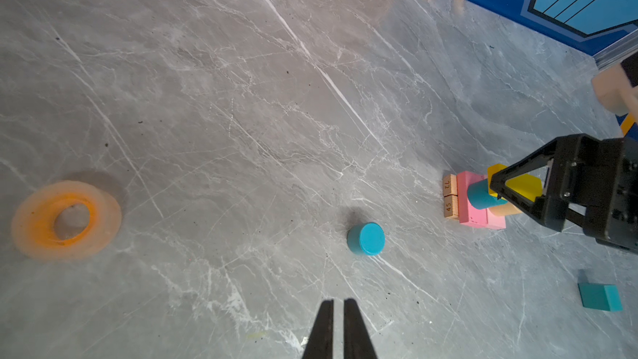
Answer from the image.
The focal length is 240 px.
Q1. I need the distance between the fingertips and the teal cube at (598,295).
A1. 17.5 in

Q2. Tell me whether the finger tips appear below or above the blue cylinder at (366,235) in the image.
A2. below

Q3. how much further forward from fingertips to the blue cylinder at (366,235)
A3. 4.8 in

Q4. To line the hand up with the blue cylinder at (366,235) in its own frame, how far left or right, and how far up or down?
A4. right by 1.1 in, down by 2.5 in

